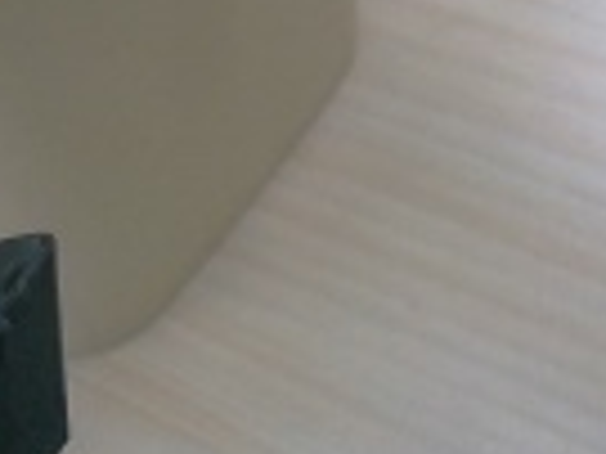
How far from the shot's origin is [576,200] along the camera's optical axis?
0.249 meters

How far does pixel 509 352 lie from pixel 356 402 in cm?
3.7

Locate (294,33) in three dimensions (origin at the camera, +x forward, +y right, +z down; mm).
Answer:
(240, -2, -48)

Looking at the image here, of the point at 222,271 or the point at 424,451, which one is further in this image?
the point at 222,271

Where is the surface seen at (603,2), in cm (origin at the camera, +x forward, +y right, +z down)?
(29.2, 9.0, -6.7)

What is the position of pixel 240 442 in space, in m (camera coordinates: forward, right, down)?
(0.217, -0.014, 0.048)

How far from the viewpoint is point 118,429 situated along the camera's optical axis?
0.222m

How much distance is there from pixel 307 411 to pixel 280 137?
75mm

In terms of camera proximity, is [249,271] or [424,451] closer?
[424,451]

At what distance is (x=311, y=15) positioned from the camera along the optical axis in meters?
0.246

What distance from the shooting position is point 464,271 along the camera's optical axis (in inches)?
9.39

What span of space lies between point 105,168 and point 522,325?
0.103m

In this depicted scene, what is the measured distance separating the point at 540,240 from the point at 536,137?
0.113ft

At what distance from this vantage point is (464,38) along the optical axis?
289 mm

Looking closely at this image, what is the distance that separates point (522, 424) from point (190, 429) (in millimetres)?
74

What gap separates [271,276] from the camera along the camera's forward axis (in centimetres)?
24.3

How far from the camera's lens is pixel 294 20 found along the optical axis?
0.237m

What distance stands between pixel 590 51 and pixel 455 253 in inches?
3.23

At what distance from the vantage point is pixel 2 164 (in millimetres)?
177

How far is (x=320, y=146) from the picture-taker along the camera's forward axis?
0.267 meters
